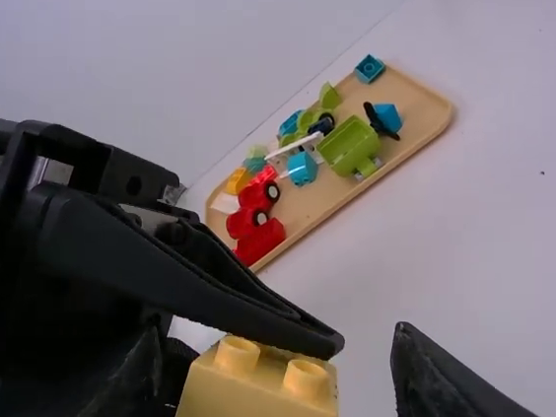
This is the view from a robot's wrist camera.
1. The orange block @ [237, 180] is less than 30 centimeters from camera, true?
no
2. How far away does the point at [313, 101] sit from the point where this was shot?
approx. 68.7 centimeters
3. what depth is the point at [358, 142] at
approx. 43.3 centimeters
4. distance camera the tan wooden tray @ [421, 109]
approx. 46.3 centimeters
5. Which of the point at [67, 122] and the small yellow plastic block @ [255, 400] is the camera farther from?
the point at [67, 122]
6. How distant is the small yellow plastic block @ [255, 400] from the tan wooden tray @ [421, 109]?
approx. 45.0 centimeters
